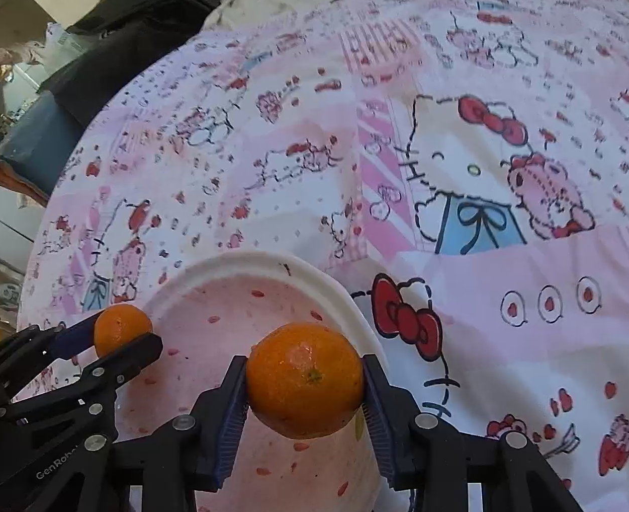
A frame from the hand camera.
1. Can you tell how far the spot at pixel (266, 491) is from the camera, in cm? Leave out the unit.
13.7
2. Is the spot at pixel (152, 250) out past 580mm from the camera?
No
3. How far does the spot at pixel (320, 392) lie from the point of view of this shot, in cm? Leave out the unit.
8.9
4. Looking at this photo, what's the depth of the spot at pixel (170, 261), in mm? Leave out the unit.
231
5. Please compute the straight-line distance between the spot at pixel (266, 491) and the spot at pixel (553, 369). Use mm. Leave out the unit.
164
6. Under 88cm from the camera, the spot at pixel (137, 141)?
Yes
